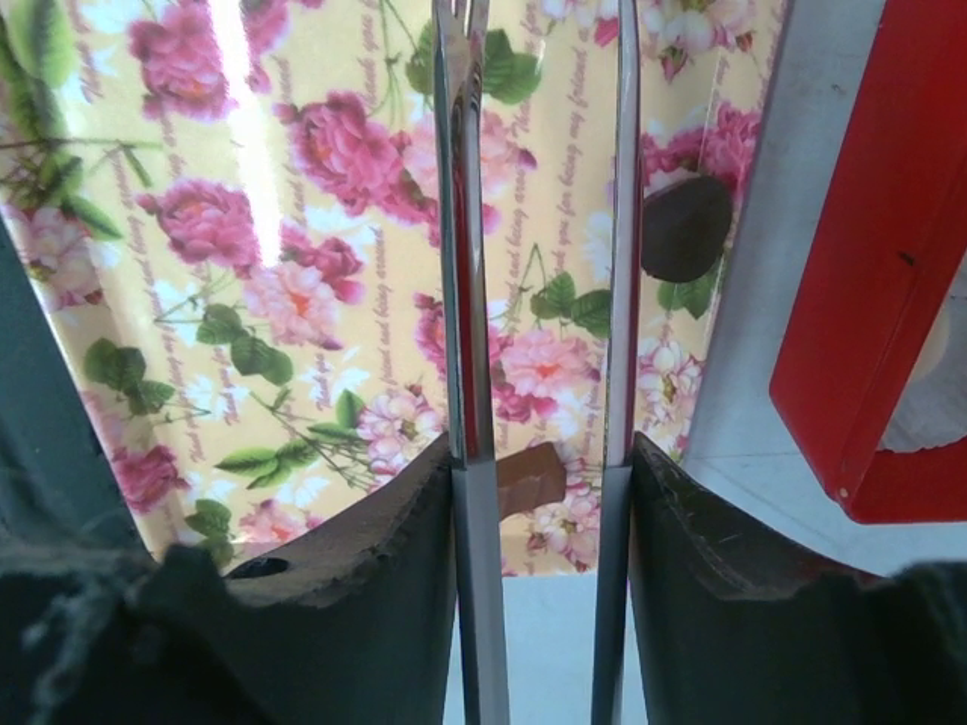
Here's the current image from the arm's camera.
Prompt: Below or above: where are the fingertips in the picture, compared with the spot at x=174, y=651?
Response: In the picture, the fingertips are above the spot at x=174, y=651.

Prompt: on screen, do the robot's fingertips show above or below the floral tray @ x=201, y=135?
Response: In the 2D image, the robot's fingertips are below the floral tray @ x=201, y=135.

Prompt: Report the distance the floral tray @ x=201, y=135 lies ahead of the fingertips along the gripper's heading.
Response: 8.8 centimeters more.

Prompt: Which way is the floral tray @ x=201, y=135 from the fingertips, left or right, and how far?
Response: About 9.8 centimeters to the left.

